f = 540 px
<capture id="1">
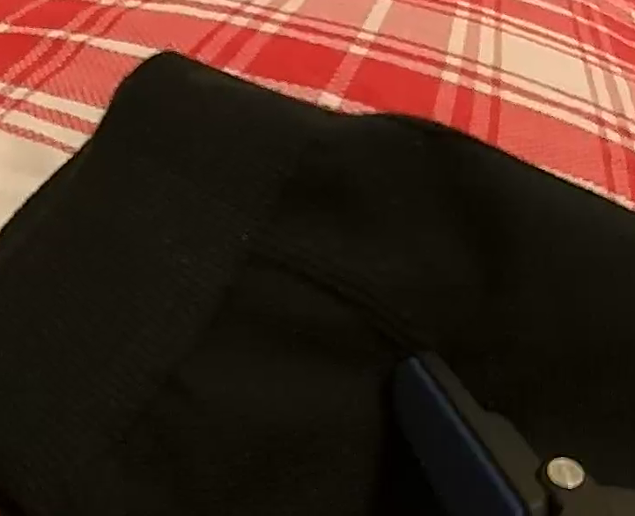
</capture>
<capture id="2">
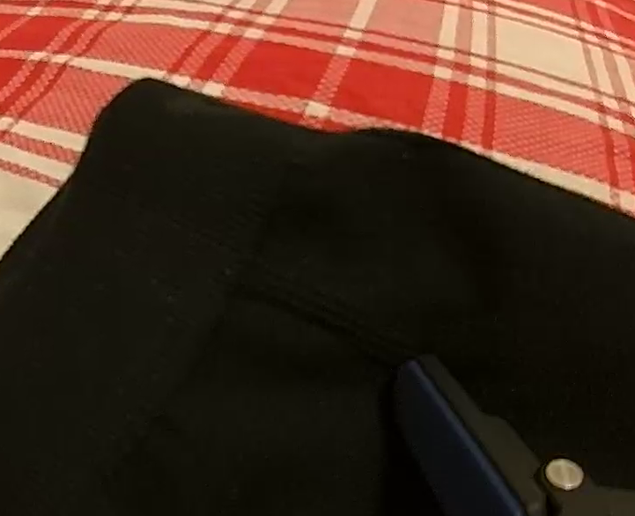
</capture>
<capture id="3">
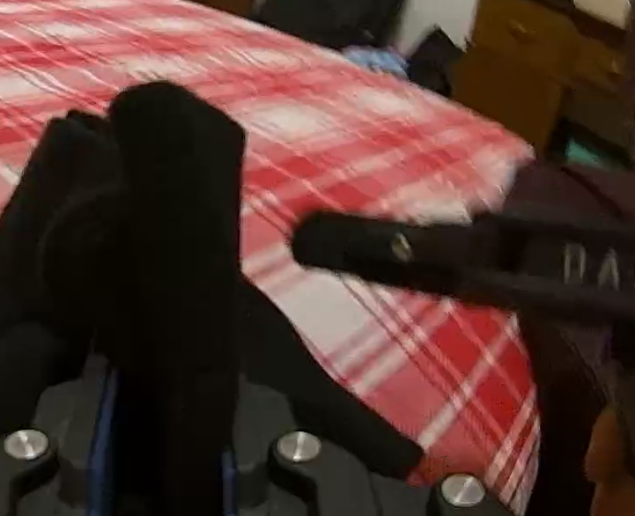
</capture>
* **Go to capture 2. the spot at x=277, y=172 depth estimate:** 13 centimetres
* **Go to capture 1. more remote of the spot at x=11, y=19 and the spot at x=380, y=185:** The spot at x=11, y=19
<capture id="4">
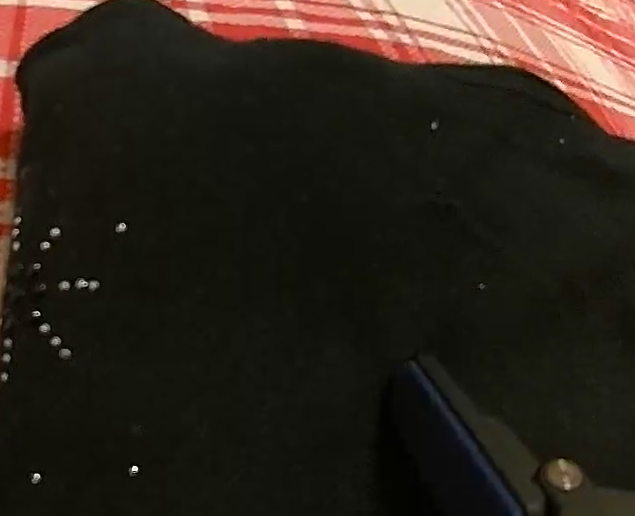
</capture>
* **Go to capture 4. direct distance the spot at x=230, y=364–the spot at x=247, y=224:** 3 centimetres
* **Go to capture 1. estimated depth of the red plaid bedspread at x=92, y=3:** 23 centimetres
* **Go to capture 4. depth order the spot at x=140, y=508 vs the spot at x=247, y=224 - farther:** The spot at x=247, y=224
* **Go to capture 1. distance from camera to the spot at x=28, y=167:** 16 centimetres
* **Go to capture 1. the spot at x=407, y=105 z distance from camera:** 19 centimetres
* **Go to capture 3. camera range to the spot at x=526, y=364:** 31 centimetres
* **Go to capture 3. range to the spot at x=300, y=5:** 212 centimetres
